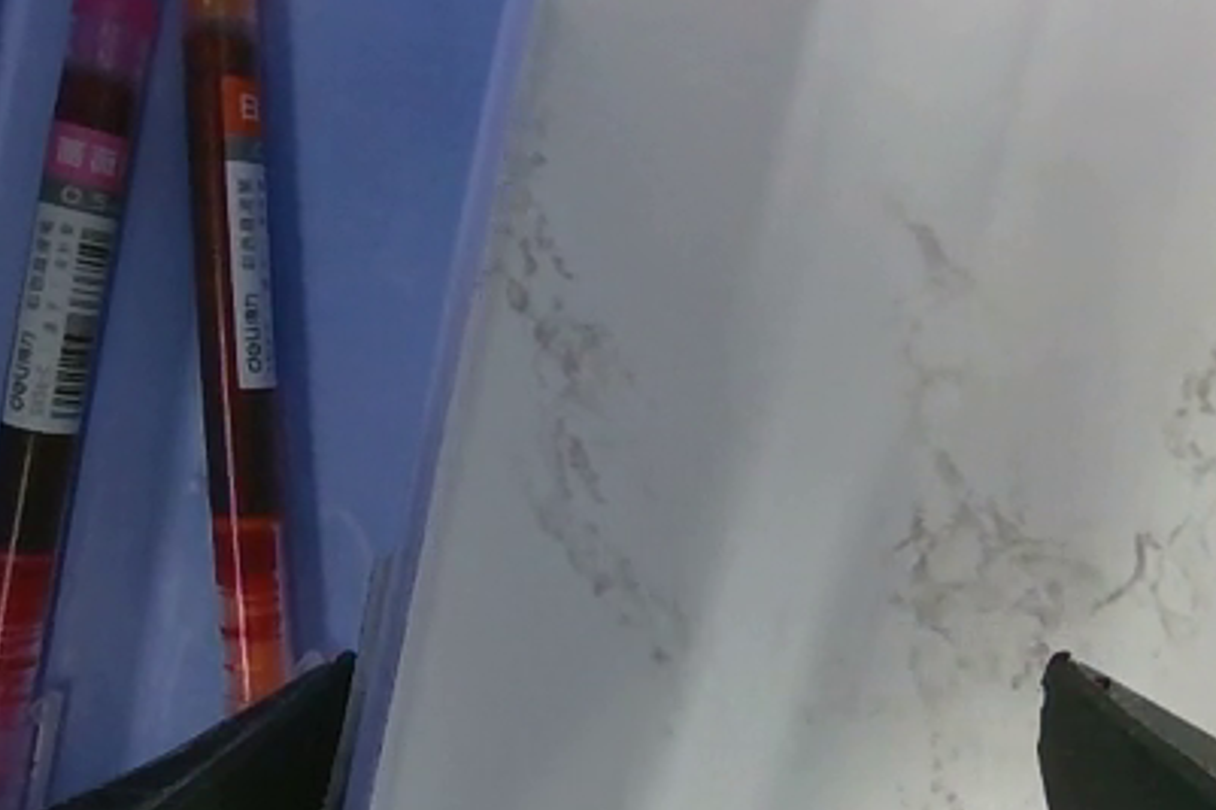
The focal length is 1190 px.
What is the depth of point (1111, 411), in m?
0.183
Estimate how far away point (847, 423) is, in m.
0.180
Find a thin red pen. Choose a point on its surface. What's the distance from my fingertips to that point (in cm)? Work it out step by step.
Where the fingertips would meet: at (701, 693), depth ~ 14.9 cm
Thin red pen: at (86, 174), depth ~ 15.8 cm
Forward = object depth - fingertip depth = 15.8 - 14.9 = 0.9 cm
Right of the fingertips ~ -8.3 cm
Down from the fingertips ~ -6.8 cm
Straight-line distance = sqrt(forward**2 + right**2 + down**2) = sqrt(0.9**2 + (-8.3)**2 + (-6.8)**2) = 10.8 cm
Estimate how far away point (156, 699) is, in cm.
17.6
